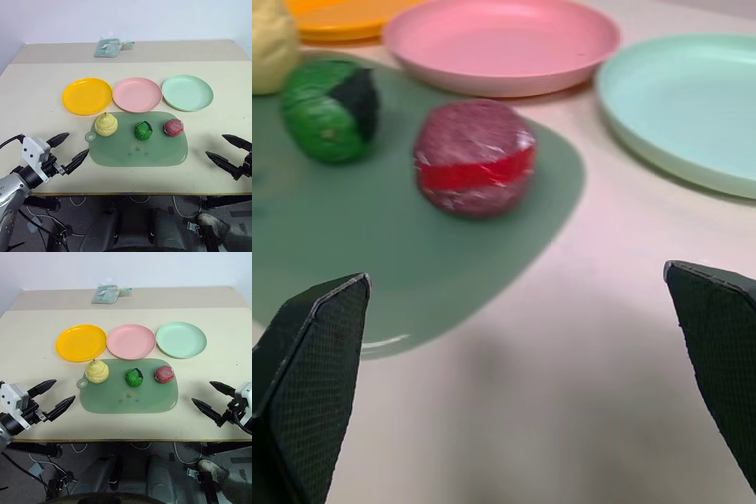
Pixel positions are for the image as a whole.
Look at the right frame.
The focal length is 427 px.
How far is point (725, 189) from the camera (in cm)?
22.9
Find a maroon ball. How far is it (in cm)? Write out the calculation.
Location: (473, 157)
Edges: (413, 152), (533, 163)
Span in the image = √((533 - 413)² + (163 - 152)²) = 121 px
Physical span ≈ 5.7 cm
Distance from the camera = focal length · physical span / span in the image = 427 · 5.7 / 121 = 20.1 cm
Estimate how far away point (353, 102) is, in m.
0.23
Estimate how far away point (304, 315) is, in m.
0.07
